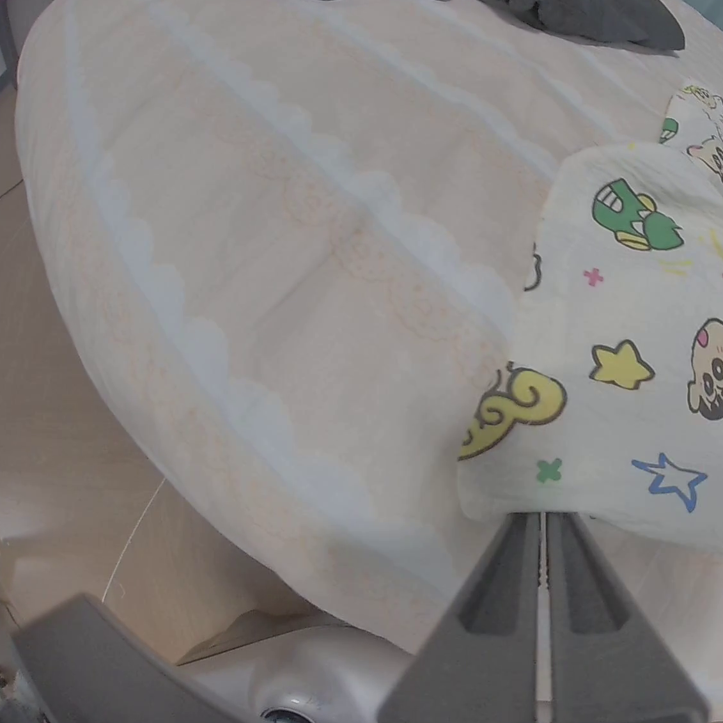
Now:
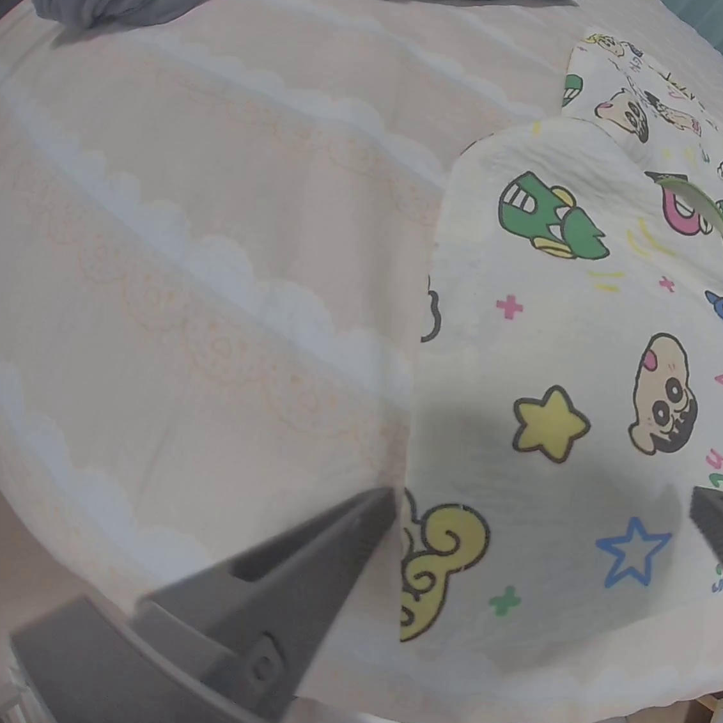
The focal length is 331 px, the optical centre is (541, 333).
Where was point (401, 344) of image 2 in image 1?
[510, 285]
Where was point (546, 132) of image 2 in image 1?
[643, 156]
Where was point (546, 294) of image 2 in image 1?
[628, 276]
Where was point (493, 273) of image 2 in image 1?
[588, 253]
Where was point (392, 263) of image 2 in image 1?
[510, 227]
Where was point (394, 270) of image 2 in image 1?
[512, 233]
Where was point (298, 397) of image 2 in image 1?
[419, 302]
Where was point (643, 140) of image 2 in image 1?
out of view
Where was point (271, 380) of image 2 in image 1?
[400, 284]
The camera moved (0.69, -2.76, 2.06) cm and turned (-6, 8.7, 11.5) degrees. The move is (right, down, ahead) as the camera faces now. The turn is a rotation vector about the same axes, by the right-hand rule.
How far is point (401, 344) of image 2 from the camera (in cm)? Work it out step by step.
Same point in image 1: (510, 285)
Lens distortion: small
Corrected for the turn = (510, 285) rotated by (6, -8.7, -11.5) degrees = (444, 260)
Disparity in y = 260 - 344 = -84 px
Pixels from centre = 260 - 333 = -73 px
Depth = (focal length · move down - pixels from centre · move ahead) / disparity = (331 · (-2.76) - (-73) · 2.06) / (-84) = (-913.56 - (-150.38)) / (-84) = -763.18 / (-84) = 9.1 cm
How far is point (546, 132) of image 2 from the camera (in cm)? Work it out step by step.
Same point in image 1: (643, 156)
Lens distortion: too large to triangulate
Depth ≈ 12.8 cm
